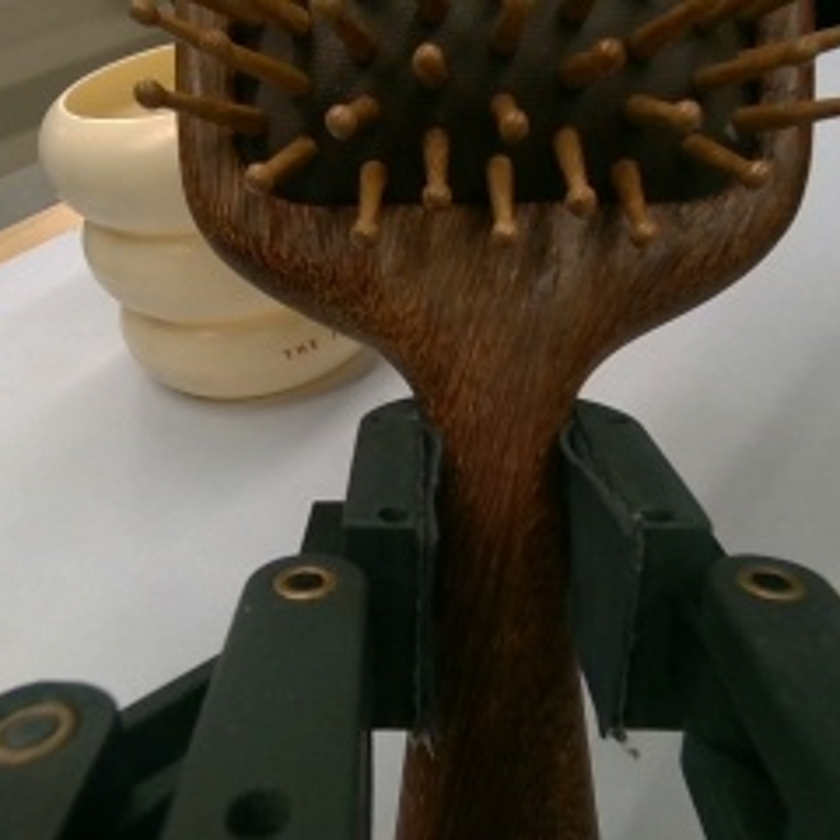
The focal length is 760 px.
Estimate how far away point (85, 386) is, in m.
0.29
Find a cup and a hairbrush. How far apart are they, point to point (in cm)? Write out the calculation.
Cup: pixel (173, 264), depth ~ 23.0 cm
Hairbrush: pixel (498, 316), depth ~ 8.9 cm
Gap across the image ~ 9.1 cm
Depth gap = 23.0 - 8.9 = 14.1 cm
Total distance = sqrt(gap across the image**2 + depth gap**2) = sqrt(9.1**2 + 14.1**2) = 16.8 cm
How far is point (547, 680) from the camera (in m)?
0.09
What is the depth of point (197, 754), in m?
0.05
